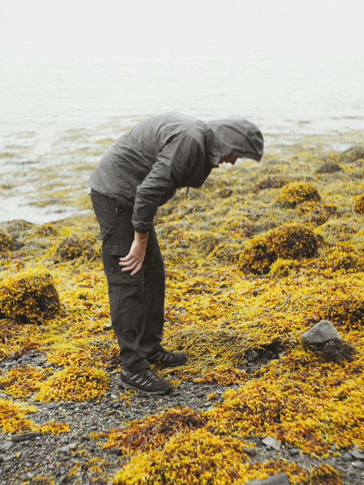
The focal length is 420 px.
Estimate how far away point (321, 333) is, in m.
3.951
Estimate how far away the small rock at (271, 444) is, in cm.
303.0
